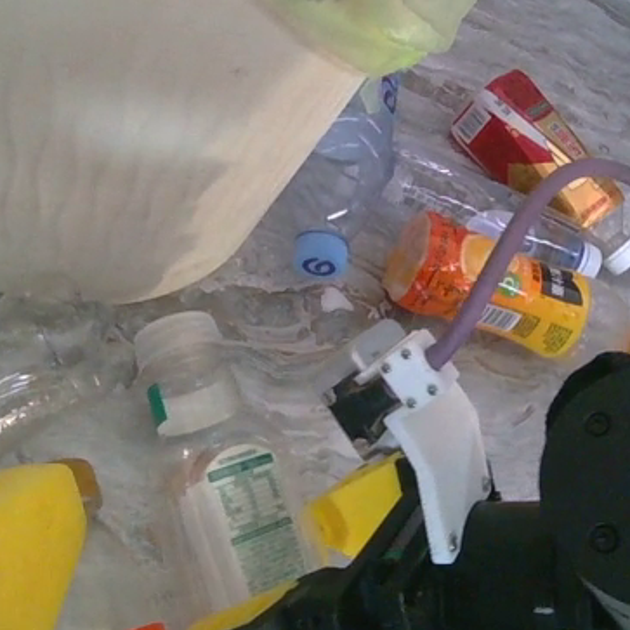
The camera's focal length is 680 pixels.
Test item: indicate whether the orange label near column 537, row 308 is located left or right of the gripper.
right
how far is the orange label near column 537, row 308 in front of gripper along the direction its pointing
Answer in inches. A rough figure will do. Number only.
12
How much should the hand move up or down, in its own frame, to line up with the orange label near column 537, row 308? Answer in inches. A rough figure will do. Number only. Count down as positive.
6
